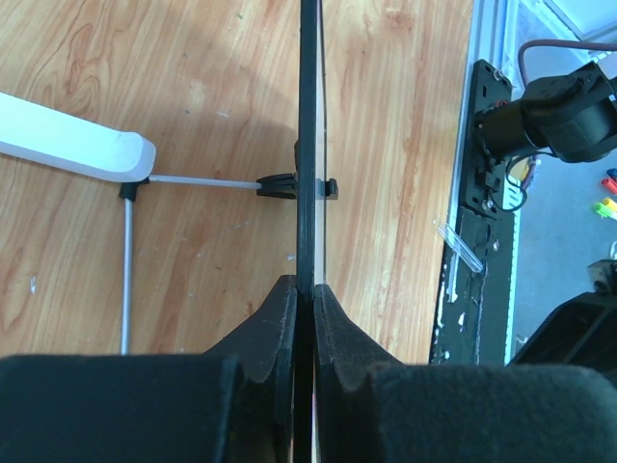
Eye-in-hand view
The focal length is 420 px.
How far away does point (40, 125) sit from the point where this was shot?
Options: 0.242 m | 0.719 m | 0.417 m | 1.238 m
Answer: 0.242 m
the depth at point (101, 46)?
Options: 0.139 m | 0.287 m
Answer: 0.287 m
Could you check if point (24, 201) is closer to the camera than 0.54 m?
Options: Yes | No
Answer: Yes
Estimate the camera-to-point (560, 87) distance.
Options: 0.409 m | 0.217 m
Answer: 0.409 m
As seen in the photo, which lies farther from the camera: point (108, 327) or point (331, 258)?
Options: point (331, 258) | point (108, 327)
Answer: point (331, 258)
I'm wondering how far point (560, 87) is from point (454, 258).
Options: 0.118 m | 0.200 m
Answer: 0.200 m
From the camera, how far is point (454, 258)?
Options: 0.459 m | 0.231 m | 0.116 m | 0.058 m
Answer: 0.459 m
